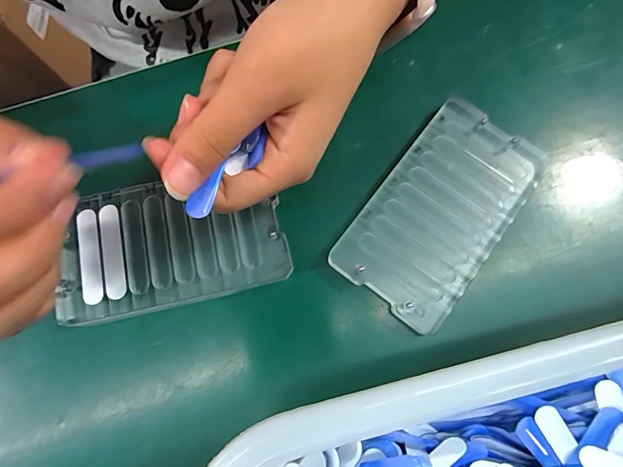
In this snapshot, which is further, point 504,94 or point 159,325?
point 504,94

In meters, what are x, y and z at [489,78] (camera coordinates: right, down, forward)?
(0.112, -0.098, 0.241)

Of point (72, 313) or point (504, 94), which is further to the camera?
point (504, 94)

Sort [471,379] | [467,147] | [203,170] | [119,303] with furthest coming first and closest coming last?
[467,147], [119,303], [203,170], [471,379]

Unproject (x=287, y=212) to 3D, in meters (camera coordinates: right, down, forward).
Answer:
(-0.014, -0.012, 0.221)

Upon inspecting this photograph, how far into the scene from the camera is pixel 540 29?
245 mm

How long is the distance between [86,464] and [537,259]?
259 millimetres

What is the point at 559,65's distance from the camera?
24.1cm

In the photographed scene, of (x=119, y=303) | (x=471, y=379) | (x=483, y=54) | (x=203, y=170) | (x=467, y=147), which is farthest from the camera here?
(x=483, y=54)

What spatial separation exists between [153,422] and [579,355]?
0.19 meters

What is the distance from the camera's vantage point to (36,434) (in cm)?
19.5

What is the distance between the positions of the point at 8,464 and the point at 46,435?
2.2 centimetres

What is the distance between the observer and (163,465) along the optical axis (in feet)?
0.63

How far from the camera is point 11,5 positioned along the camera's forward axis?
0.61 metres

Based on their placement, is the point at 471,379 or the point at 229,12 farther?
the point at 229,12

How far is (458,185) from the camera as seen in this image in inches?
8.52

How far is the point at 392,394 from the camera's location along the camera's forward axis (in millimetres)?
125

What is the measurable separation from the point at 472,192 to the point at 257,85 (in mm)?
137

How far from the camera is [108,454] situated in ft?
0.63

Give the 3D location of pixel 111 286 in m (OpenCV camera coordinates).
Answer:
(-0.105, 0.028, 0.200)

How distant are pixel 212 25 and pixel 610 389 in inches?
11.94

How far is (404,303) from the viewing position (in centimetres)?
19.7

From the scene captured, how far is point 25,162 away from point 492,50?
0.26 meters
